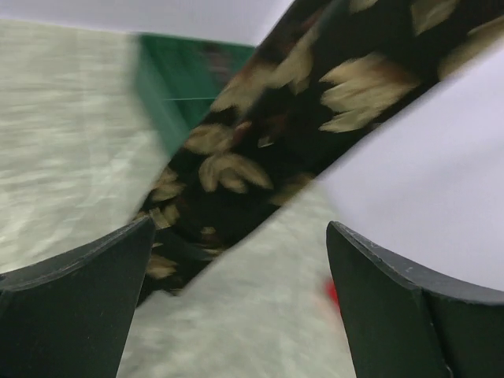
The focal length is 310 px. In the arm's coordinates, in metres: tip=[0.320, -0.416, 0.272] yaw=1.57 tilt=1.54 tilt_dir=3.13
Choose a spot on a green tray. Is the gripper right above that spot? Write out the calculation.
Green tray: pixel (181, 75)
Spot straight below the gripper: (124, 333)
Gap right in the picture ≈ -0.022 m, ignoring height (the point only appears right of the landing spot because of the viewpoint)
Gap up in the picture ≈ 0.368 m
Picture right, in the arm's axes = (cos(yaw), sin(yaw)) = (cos(1.57), sin(1.57)) = (0.001, 1.000)
Picture up, in the arm's axes = (-sin(yaw), cos(yaw)) = (-1.000, 0.001)
Move = gap right × picture right + gap up × picture up = -0.022 × (0.001, 1.000) + 0.368 × (-1.000, 0.001) = (-0.368, -0.022) m
Goal = tip + move = (0.320, -0.416) + (-0.368, -0.022) = (-0.048, -0.438) m
Length of the move = √((-0.368)² + (-0.022)²) = 0.369 m
Lined up (within 0.02 m)? 0.369 ≥ 0.02, so no
